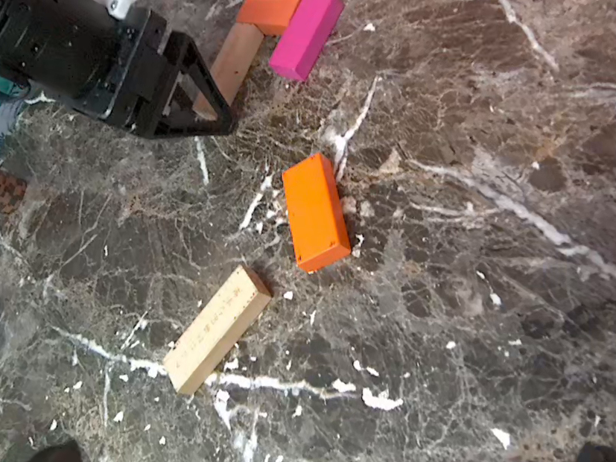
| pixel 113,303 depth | 388mm |
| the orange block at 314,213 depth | 290mm |
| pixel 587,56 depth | 243mm |
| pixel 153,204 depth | 399mm |
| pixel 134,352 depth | 359mm |
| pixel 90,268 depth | 418mm |
